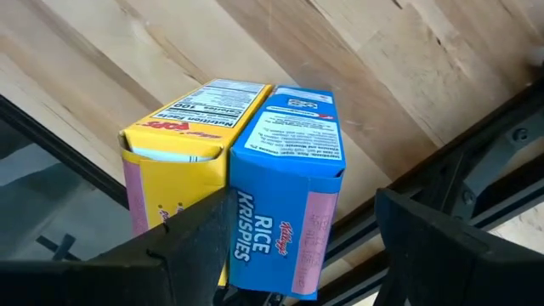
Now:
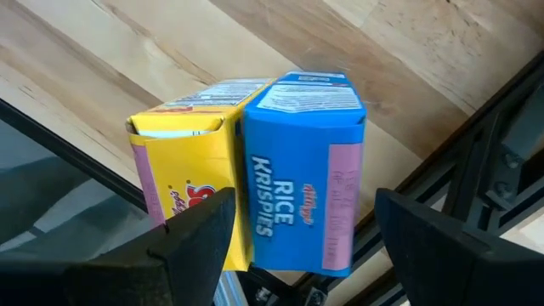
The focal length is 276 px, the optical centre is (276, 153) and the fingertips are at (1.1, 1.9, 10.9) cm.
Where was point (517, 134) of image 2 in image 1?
[477, 174]
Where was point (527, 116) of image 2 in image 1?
[488, 159]
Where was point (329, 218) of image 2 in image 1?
[301, 252]
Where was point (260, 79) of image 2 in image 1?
[252, 85]
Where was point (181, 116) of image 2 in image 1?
[179, 137]
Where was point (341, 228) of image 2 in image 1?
[311, 261]
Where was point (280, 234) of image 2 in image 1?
[255, 260]
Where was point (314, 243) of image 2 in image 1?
[286, 271]
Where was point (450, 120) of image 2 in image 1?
[421, 149]
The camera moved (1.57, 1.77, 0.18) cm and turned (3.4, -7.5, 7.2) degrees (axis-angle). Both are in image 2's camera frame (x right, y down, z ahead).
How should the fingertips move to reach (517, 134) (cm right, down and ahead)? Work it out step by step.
Same point in image 1: (477, 174)
Lens distortion: small
With the camera's turn undone = (477, 174) rotated by (-3.4, 7.5, -7.2) degrees = (542, 163)
Shift in y = 163 − 134 = 29 px
Pixels from centre = 163 − 153 = 10 px
Depth = (focal length × move down − pixels from centre × move ahead) / shift = (276 × 1.77 − 10 × 0.18) / 29 = (488.52 − 1.8) / 29 = 486.72 / 29 = 16.8 cm
Right of the camera = (x − centre x) × depth / focal length = (517 − 276) × 16.8 / 276 = 14.7 cm
Down from the camera = (y − centre y) × depth / focal length = (134 − 153) × 16.8 / 276 = -1.2 cm
Offset = (right, down, depth) − fingertips = (14.7, -1.2, 16.8) − (1.1, 1.9, 10.9) = (13.6, -3.1, 5.9) cm
Between the fingers? no
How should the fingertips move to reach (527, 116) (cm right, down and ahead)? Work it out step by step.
Same point in image 1: (488, 159)
Lens distortion: small
With the camera's turn undone = (488, 159) rotated by (-3.4, 7.5, -7.2) degrees = (552, 145)
Shift in y = 145 − 116 = 29 px
Pixels from centre = 145 − 153 = -8 px
Depth = (focal length × move down − pixels from centre × move ahead) / shift = (276 × 1.77 − (-8) × 0.18) / 29 = (488.52 − (-1.44)) / 29 = 489.96 / 29 = 16.9 cm
Right of the camera ≈ 15.6 cm
Down from the camera ≈ -2.3 cm
Offset = (right, down, depth) − fingertips = (15.6, -2.3, 16.9) − (1.1, 1.9, 10.9) = (14.5, -4.2, 6.0) cm
Between the fingers? no
